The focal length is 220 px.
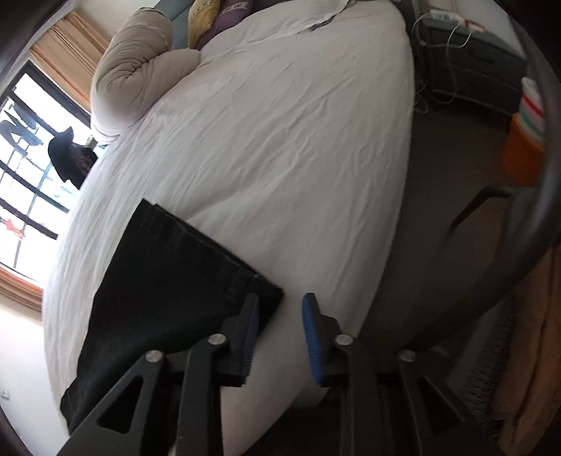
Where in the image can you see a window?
[25, 168]

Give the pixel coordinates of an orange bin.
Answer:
(522, 147)

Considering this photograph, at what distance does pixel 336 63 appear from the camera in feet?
0.80

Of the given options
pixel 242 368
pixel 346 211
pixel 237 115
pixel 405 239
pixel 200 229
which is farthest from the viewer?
pixel 405 239

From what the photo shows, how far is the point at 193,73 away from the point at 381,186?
910 millimetres

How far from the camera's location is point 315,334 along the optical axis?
8.3cm

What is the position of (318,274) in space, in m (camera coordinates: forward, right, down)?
(0.135, 0.024, 0.020)

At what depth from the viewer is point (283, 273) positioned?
143mm

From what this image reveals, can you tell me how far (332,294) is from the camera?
0.426ft

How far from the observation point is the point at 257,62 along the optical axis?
1.164 feet

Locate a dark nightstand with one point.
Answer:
(466, 59)

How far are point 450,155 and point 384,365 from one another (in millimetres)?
949

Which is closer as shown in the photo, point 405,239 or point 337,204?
point 337,204

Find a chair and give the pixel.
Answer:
[526,224]

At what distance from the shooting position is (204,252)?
6.23 inches

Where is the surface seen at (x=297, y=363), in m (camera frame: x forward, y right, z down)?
(0.117, 0.010, 0.074)

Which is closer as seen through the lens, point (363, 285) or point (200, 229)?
point (363, 285)

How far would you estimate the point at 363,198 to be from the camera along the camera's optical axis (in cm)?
14.7

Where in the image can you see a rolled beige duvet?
(140, 70)

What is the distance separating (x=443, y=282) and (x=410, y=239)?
6.95 inches

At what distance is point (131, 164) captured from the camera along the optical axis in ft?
1.23

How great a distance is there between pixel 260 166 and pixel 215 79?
430mm
